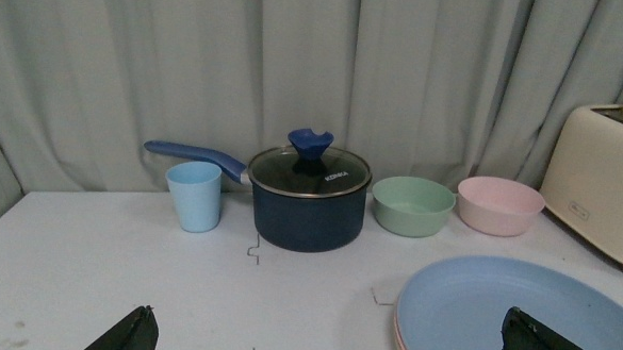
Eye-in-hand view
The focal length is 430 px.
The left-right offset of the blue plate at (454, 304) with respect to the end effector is 17.8 cm right.
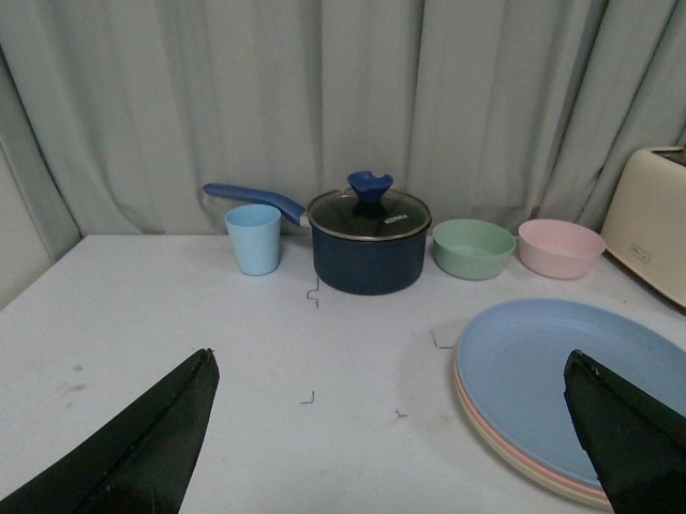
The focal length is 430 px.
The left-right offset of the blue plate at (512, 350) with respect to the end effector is 17.3 cm right.
